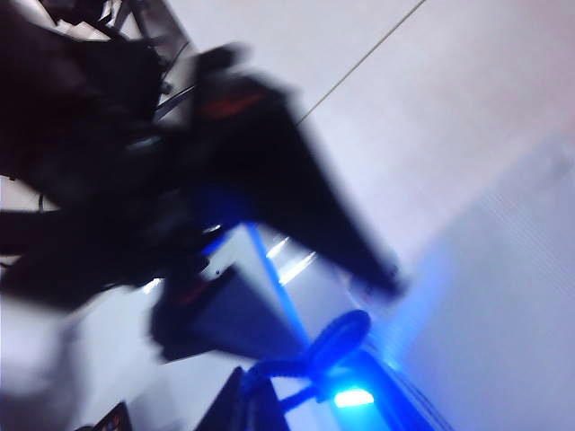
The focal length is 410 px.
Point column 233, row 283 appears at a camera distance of 21.6 centimeters.
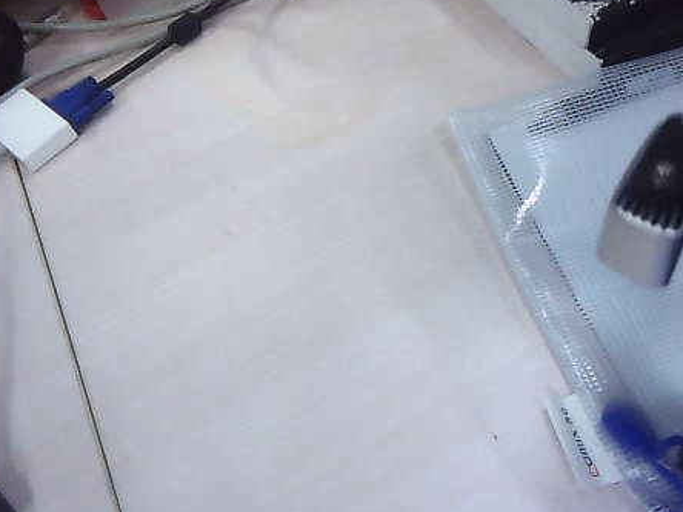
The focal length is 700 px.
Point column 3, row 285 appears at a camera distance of 39.8 centimeters.
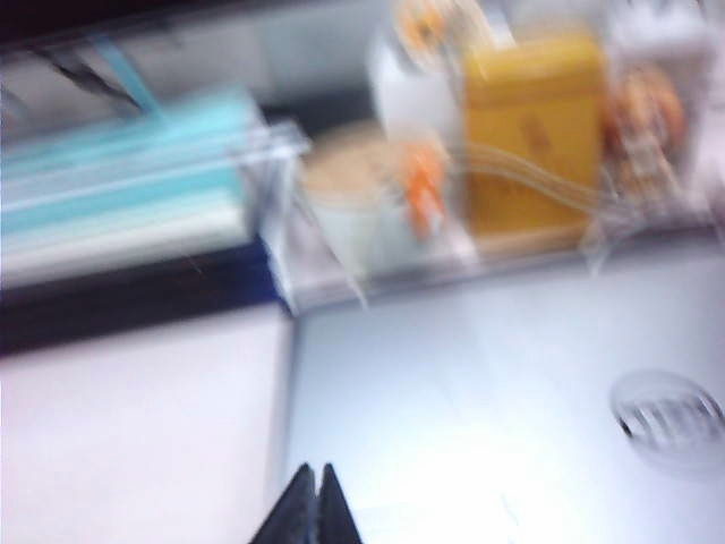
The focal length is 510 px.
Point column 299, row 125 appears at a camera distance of 54.8 centimeters.
